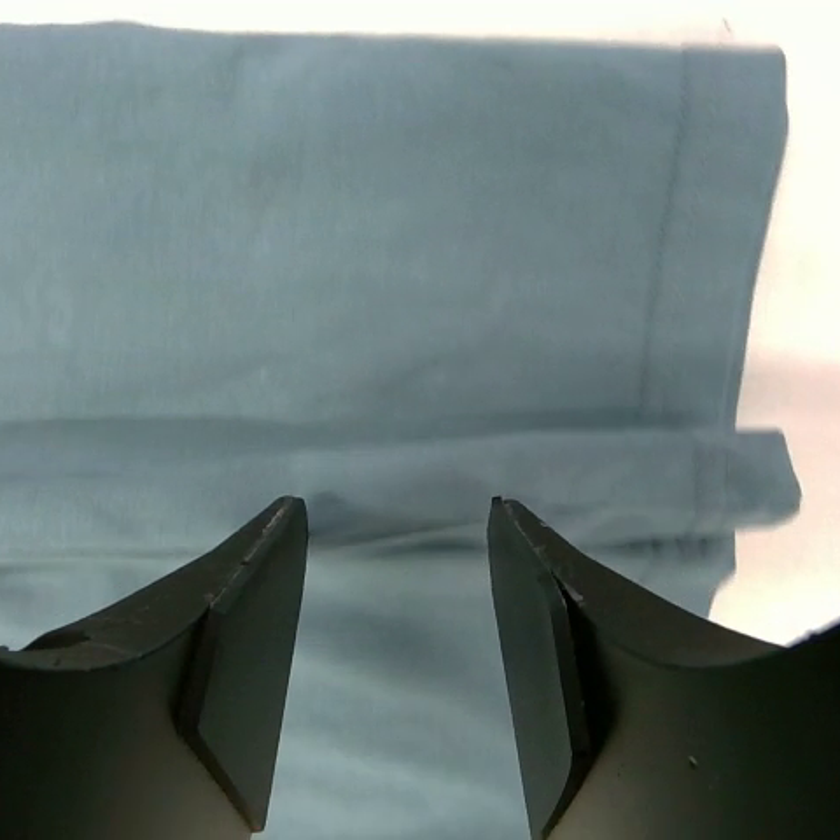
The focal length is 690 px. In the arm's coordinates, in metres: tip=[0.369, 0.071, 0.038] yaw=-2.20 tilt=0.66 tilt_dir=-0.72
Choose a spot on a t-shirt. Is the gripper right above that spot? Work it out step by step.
T-shirt: pixel (279, 228)
Spot straight below the gripper: (387, 469)
Error right in the image ~ -0.026 m
Error up in the image ~ 0.063 m
Image right, in the arm's axes = (cos(yaw), sin(yaw)) = (cos(-2.20), sin(-2.20)) = (-0.589, -0.808)
Image up, in the arm's axes = (-sin(yaw), cos(yaw)) = (0.808, -0.589)
Move = error right * image right + error up * image up = -0.026 * (-0.589, -0.808) + 0.063 * (0.808, -0.589) = (0.066, -0.016) m
Target = tip + move = (0.369, 0.071) + (0.066, -0.016) = (0.435, 0.055) m
Distance to move = sqrt(0.066**2 + (-0.016)**2) = 0.068 m
Lined up (within 0.02 m)? 0.068 >= 0.02, so no
